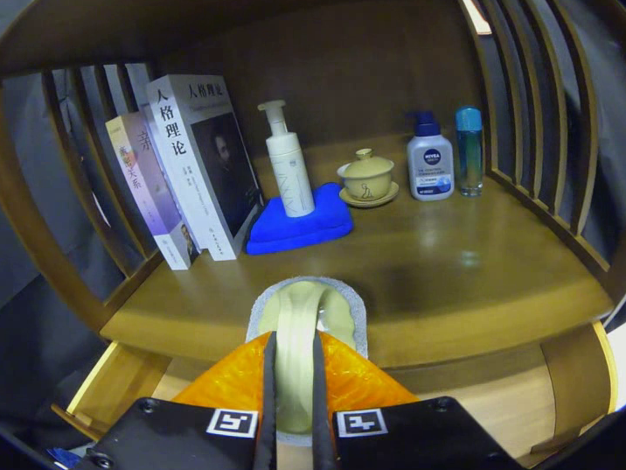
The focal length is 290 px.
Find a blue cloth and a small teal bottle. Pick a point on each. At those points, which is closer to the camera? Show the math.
Blue cloth: pixel (279, 234), depth ≈ 35.3 cm
Small teal bottle: pixel (469, 124), depth ≈ 30.7 cm
Depths: 30.7 < 35.3
Closer to the camera: small teal bottle
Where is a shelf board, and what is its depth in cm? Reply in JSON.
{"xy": [473, 286], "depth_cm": 21.6}
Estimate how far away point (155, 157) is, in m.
0.32
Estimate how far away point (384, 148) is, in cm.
43.5
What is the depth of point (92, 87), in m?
0.27
